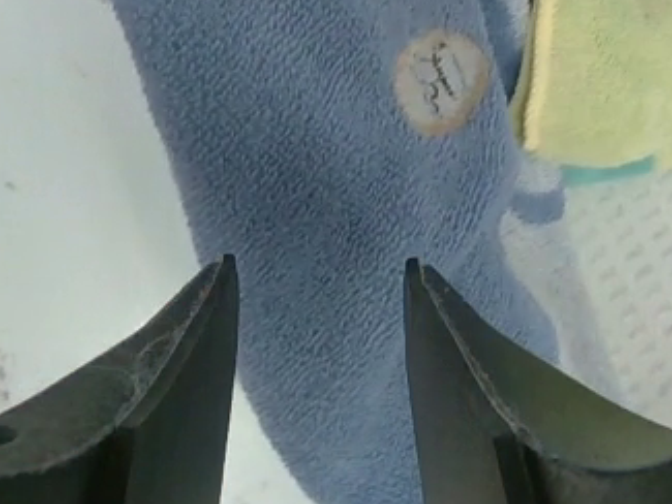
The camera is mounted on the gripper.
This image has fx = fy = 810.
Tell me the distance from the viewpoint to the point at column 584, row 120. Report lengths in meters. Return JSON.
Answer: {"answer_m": 0.243}
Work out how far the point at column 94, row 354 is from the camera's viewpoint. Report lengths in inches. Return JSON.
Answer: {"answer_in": 10.5}
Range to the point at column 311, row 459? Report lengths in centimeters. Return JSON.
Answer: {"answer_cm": 19.5}
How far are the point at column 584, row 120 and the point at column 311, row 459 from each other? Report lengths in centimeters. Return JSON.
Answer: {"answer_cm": 12.9}
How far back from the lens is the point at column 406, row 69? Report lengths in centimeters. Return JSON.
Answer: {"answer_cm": 17.0}
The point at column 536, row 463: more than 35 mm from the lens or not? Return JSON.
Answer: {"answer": true}
